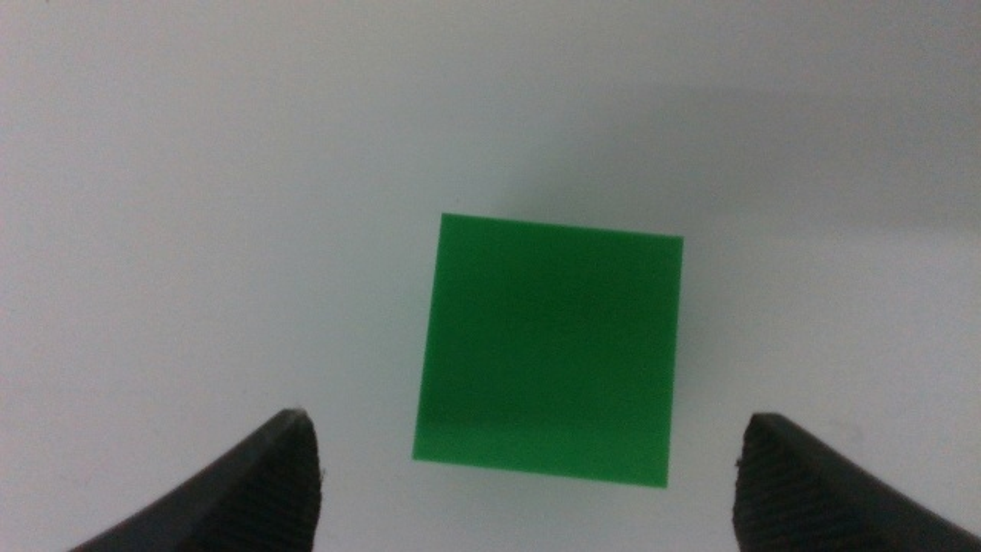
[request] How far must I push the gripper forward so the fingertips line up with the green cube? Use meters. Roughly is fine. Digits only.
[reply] 0.02
